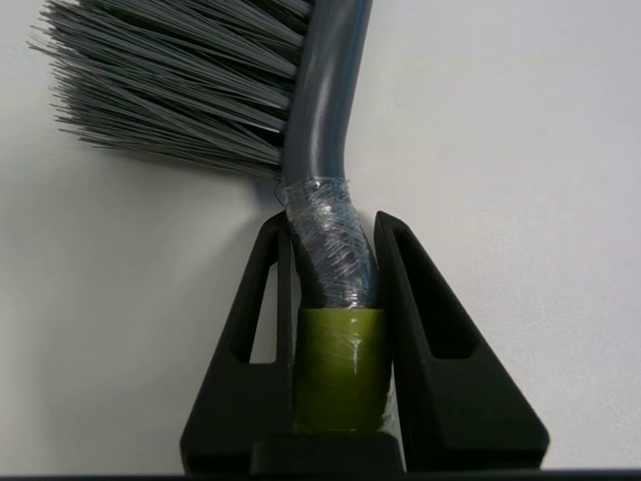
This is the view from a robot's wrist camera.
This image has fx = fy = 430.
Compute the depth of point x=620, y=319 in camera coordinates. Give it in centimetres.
13.0 centimeters.
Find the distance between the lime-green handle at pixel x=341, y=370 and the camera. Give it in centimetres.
8.8 centimeters.
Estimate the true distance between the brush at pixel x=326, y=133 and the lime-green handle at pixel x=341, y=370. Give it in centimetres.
5.2 centimeters.
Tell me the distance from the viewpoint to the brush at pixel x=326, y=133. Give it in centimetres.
9.8 centimeters.
